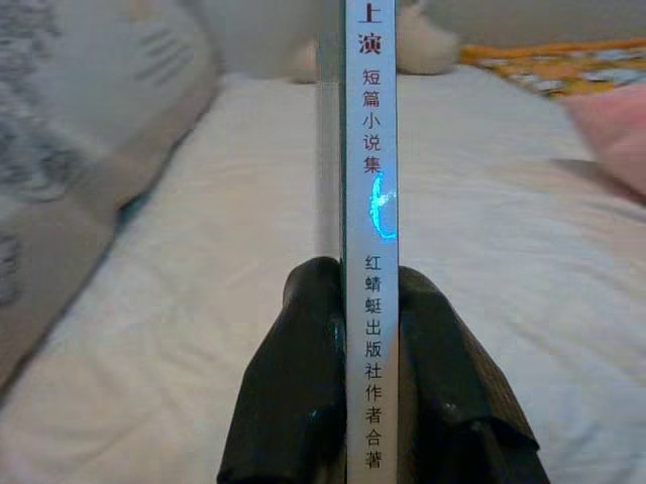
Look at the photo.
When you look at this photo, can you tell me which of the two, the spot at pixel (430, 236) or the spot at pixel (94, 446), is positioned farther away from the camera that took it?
The spot at pixel (430, 236)

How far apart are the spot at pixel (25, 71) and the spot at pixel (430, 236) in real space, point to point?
About 452mm

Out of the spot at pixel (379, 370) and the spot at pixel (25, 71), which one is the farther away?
The spot at pixel (25, 71)

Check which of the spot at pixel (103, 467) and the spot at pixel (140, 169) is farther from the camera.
The spot at pixel (140, 169)

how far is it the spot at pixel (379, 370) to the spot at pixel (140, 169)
About 595mm

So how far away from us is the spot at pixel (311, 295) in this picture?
About 76mm

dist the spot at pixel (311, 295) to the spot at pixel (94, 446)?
About 286mm

